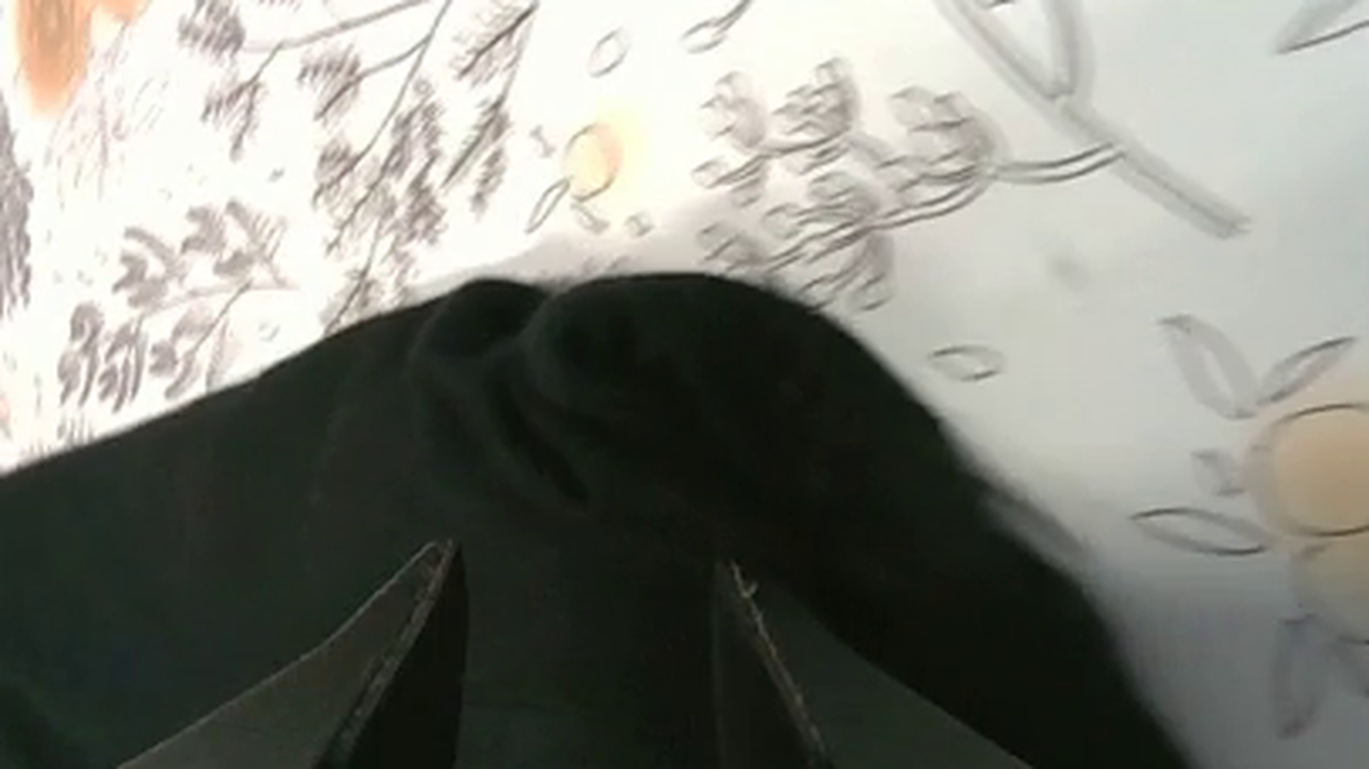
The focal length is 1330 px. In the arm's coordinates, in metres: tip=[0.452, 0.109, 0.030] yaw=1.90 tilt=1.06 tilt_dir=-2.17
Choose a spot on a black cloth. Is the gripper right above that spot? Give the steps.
Black cloth: pixel (608, 440)
Going straight down, the gripper lands at: (674, 558)
Error right in the picture ≈ -0.008 m
Error up in the picture ≈ 0.013 m
Picture right, in the arm's axes = (cos(yaw), sin(yaw)) = (cos(1.90), sin(1.90)) = (-0.323, 0.946)
Picture up, in the arm's axes = (-sin(yaw), cos(yaw)) = (-0.946, -0.323)
Move = error right · picture right + error up · picture up = -0.008 · (-0.323, 0.946) + 0.013 · (-0.946, -0.323) = (-0.010, -0.012) m
New position = tip + move = (0.452, 0.109) + (-0.010, -0.012) = (0.442, 0.097) m
Length of the move = √((-0.010)² + (-0.012)²) = 0.016 m
Lined up (within 0.02 m)? 0.016 < 0.02, so yes
